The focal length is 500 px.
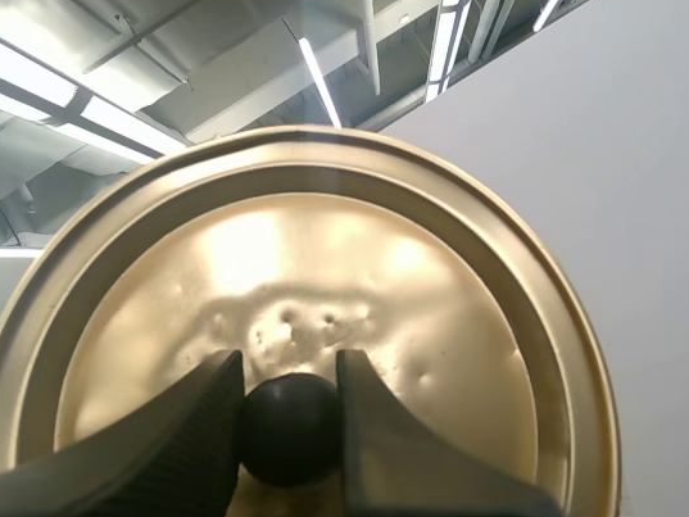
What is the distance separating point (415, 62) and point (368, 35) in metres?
0.917

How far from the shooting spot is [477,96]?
563mm

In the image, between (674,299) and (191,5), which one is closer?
(674,299)

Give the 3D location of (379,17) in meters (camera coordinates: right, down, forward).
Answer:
(0.226, -1.578, 3.214)

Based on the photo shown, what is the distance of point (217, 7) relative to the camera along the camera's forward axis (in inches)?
93.77

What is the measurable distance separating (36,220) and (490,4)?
3.466m

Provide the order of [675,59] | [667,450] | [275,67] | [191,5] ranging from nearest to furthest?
[667,450] < [675,59] < [191,5] < [275,67]

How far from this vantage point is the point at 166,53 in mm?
2522

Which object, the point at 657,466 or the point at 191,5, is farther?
the point at 191,5

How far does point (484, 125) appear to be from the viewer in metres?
0.545

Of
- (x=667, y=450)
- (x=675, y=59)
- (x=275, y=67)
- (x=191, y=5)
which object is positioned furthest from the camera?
(x=275, y=67)

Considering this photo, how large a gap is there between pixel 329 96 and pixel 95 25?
190.2 cm

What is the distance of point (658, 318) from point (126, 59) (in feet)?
8.736

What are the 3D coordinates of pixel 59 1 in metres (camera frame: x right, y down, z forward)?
(-1.186, -1.069, 2.031)

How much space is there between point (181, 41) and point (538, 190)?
97.10 inches

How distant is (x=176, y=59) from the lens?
2.593 metres

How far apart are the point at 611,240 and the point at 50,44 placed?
8.271 ft

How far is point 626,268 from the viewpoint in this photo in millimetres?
429

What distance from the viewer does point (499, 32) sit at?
376.8 centimetres

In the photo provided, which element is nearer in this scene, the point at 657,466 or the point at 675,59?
the point at 657,466

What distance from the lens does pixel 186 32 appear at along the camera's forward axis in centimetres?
245.1

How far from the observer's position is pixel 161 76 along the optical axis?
104.73 inches

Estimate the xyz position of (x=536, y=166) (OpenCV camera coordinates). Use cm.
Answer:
(19.6, -9.4, 50.5)
